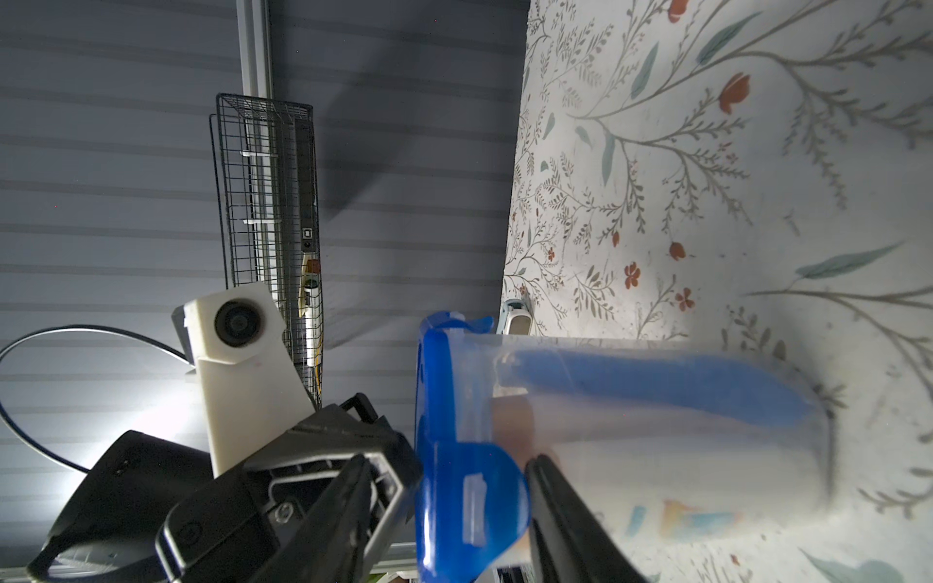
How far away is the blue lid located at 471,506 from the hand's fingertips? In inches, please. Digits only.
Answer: 0.5
